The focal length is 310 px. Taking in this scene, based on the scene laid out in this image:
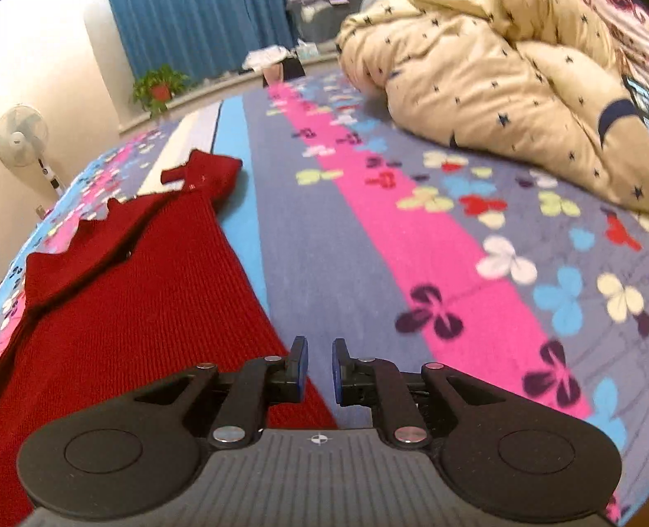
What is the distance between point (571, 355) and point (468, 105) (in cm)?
41.3

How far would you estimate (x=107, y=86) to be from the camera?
4.646 feet

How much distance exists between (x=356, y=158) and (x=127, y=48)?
2576mm

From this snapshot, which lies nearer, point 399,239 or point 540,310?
point 540,310

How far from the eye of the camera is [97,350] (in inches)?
10.90

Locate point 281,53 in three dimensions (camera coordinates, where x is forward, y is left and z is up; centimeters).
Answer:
(168.3, 27.6, 139.1)

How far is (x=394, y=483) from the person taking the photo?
0.139 ft

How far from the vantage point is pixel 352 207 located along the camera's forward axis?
40.9 centimetres

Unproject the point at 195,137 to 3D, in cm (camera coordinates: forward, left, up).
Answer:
(89.7, 42.4, 42.0)

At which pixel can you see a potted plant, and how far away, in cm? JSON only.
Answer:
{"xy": [158, 88], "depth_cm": 166.6}

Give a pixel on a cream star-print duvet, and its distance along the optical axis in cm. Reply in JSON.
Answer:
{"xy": [508, 79], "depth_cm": 37.2}

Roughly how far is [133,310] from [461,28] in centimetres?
68.8

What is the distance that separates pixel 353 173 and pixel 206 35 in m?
2.380

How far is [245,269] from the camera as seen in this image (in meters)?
0.349

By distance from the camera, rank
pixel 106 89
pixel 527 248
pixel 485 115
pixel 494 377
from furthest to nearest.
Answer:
1. pixel 106 89
2. pixel 485 115
3. pixel 527 248
4. pixel 494 377

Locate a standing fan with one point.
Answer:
[22,137]

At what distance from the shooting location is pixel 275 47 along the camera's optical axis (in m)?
1.708

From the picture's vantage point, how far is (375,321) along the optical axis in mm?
266

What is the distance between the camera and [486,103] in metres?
0.403

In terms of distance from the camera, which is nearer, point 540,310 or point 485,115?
point 540,310
